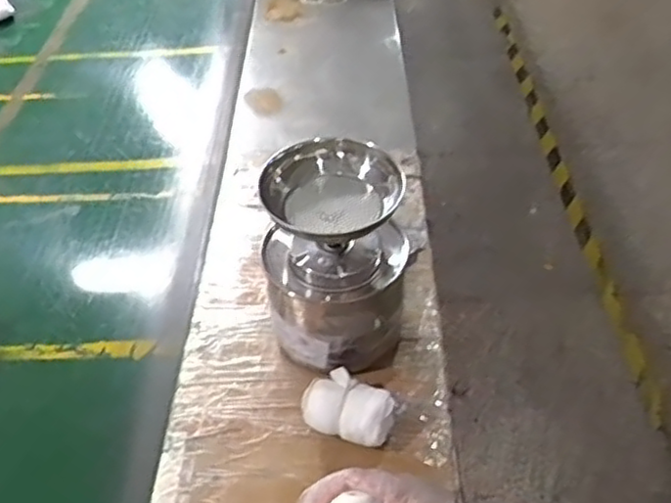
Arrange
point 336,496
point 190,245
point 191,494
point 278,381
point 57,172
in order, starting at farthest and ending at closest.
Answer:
point 57,172 > point 190,245 > point 278,381 > point 191,494 > point 336,496

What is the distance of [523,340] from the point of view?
1.817 m

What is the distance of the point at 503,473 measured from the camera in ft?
4.662

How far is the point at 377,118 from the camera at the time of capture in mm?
1145

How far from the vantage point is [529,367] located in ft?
5.172

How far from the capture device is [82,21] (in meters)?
1.472

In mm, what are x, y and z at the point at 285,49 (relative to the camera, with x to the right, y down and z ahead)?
(-89, -358, 1235)

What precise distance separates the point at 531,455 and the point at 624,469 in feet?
0.643

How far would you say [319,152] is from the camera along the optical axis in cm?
63.7

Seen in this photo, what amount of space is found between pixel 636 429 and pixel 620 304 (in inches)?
16.82

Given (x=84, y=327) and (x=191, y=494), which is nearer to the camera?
(x=191, y=494)

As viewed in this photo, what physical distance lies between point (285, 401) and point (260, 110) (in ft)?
1.981

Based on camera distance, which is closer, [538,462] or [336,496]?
[336,496]

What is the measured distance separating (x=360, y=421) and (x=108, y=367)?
0.313m

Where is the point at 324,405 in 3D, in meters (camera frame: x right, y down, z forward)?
(-0.010, 0.141, 0.636)

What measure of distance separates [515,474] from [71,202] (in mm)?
1006

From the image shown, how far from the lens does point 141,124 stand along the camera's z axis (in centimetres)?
113.8

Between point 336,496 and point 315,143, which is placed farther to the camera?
point 315,143

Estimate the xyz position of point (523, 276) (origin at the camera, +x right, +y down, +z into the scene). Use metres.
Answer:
(0.506, 0.067, 1.870)

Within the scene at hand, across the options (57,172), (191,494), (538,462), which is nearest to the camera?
(191,494)

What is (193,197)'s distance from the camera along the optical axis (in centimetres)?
100.2

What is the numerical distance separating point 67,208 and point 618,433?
119.9 centimetres

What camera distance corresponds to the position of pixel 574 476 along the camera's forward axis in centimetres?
141.5
